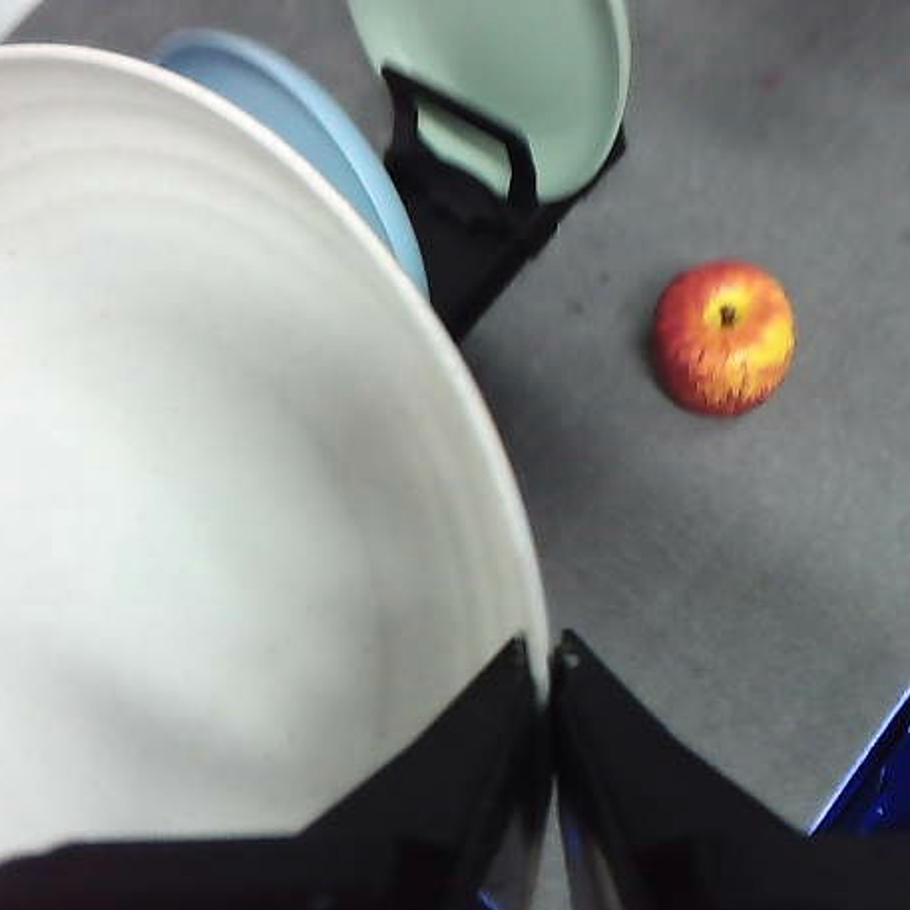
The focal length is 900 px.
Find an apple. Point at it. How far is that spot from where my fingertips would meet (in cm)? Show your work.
Where the fingertips would meet: pixel (544, 661), depth ≈ 13.3 cm
Apple: pixel (725, 337), depth ≈ 44.3 cm
Forward = object depth - fingertip depth = 44.3 - 13.3 = 31.0 cm
Right of the fingertips ≈ 8.9 cm
Down from the fingertips ≈ -9.6 cm
Distance = √(forward² + right² + down²) = √(31.0² + 8.9² + (-9.6)²) = 33.7 cm
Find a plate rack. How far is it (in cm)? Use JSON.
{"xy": [470, 220], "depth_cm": 52.9}
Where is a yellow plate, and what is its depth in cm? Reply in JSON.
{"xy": [152, 456], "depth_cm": 18.2}
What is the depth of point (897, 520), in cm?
44.0
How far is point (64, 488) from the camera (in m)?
0.184
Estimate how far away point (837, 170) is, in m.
0.515
